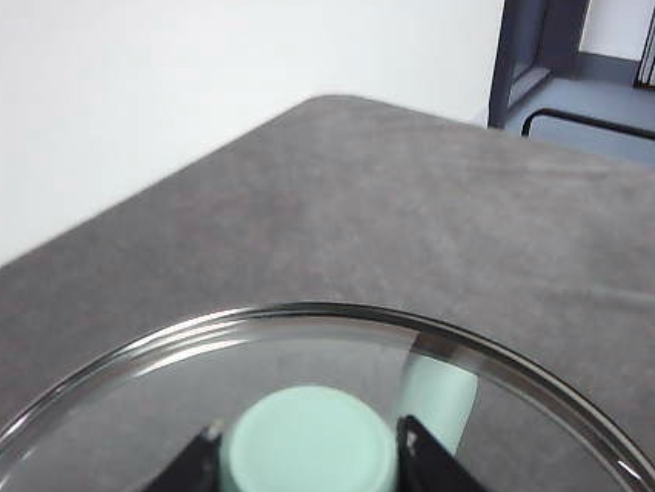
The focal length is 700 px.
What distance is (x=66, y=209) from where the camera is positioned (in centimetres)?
58.9

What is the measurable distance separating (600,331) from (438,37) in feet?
2.425

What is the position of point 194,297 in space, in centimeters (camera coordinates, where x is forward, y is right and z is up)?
(52.0, -10.0, -3.9)

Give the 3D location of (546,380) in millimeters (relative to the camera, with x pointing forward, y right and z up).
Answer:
(174, 54, -33)

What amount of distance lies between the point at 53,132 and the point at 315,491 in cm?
51.5

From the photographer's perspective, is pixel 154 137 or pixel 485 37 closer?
pixel 154 137

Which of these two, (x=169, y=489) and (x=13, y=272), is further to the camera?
(x=13, y=272)

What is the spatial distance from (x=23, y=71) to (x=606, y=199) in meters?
0.512

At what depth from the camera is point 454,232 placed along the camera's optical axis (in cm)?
60.7

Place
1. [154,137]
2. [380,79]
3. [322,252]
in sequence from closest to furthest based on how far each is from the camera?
1. [322,252]
2. [154,137]
3. [380,79]

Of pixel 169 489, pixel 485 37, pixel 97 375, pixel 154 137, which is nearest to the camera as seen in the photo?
pixel 169 489

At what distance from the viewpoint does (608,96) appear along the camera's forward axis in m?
3.019

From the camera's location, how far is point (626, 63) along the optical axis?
10.292ft

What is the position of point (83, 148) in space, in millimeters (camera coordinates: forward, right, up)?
(586, -204, 82)

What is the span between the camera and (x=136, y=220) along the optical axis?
0.609 meters

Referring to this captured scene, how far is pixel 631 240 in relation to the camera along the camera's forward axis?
0.605 meters

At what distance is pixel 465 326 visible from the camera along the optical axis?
50.2 cm

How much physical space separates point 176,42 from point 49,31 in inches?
5.37

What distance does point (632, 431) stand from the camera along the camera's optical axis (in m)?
0.424

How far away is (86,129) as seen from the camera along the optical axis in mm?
581

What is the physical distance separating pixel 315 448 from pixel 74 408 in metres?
0.083

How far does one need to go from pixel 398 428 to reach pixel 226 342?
0.084 m

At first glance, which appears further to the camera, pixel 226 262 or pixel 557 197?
pixel 557 197
